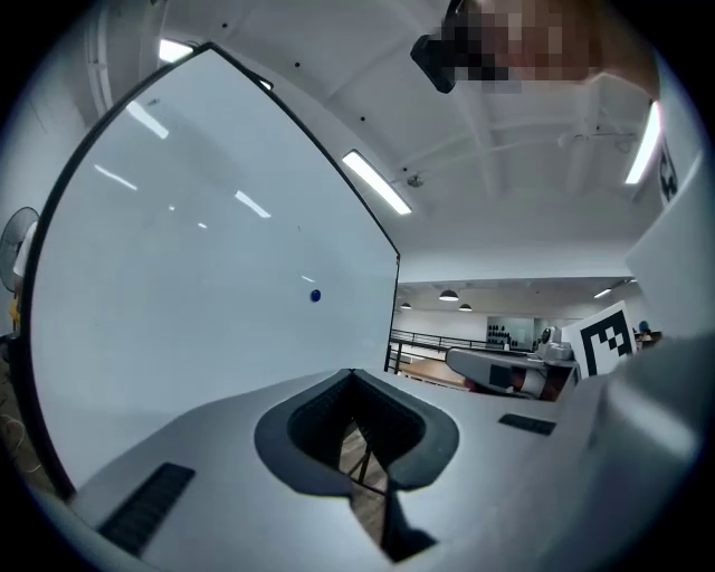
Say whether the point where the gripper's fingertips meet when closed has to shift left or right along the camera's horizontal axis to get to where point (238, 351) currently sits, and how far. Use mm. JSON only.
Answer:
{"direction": "left", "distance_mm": 216}

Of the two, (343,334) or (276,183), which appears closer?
(276,183)

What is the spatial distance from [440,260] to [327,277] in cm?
306.1

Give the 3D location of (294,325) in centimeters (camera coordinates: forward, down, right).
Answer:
(35.9, 9.2, -14.3)

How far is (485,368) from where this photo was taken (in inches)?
5.24

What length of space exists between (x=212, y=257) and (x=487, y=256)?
3365 mm

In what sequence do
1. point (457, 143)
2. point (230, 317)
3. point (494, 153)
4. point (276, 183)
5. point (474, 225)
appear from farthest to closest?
point (474, 225), point (457, 143), point (494, 153), point (276, 183), point (230, 317)

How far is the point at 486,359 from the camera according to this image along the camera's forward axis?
0.134 metres

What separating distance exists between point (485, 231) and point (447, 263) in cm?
91.3

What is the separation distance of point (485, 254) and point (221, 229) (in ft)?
11.015

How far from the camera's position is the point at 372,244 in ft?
2.313

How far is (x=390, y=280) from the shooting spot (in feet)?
3.031

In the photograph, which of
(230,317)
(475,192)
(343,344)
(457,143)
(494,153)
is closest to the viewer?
(230,317)

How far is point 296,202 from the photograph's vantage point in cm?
34.9

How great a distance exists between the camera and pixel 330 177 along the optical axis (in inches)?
17.40

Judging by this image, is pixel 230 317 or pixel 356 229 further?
pixel 356 229

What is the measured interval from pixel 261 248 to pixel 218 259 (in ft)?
0.273

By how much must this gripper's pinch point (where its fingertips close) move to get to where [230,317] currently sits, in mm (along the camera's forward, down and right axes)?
(128, 1, -219)

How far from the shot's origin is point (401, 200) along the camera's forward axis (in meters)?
2.042

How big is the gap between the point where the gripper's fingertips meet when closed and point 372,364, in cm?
73.6

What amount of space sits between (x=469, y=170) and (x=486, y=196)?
65.9cm

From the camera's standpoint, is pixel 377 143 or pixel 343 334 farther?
pixel 377 143

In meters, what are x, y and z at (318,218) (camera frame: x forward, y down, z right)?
(0.417, -0.174, -0.102)

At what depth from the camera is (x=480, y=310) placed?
5906 millimetres

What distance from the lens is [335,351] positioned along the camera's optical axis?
19.67 inches

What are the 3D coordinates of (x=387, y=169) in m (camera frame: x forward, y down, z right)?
(2.329, -1.824, 0.454)

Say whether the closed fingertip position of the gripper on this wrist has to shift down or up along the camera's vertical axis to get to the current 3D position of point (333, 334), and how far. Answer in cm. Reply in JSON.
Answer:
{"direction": "down", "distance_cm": 9.5}
